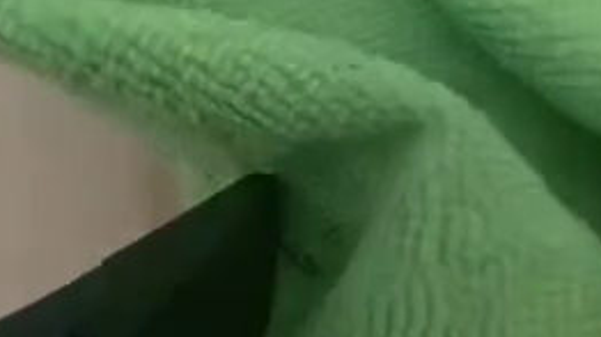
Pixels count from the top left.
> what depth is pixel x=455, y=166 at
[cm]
9.0cm.
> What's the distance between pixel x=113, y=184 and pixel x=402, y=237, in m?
0.058m.
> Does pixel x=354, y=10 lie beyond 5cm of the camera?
Yes.
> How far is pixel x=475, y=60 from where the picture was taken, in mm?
99mm.
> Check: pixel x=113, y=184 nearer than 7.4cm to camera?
No.
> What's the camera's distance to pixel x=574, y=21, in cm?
8.8cm.
